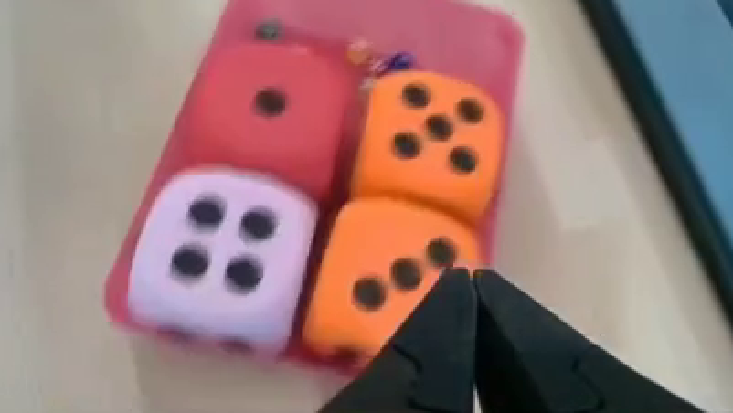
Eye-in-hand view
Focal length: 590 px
1. What depth would a depth sensor at the camera report for the spot at pixel (223, 77) in cm? Reply in plain English.
Looking through the camera, the spot at pixel (223, 77) is about 32 centimeters away.
2. How much distance separates the camera from the spot at pixel (591, 132) in cm? Reply in plain English.
The spot at pixel (591, 132) has a depth from the camera of 45 centimeters.
3. i need the depth for the spot at pixel (543, 395)
In cm, please. Reply in plain English.
Measured from the camera, the spot at pixel (543, 395) is 6 centimeters away.
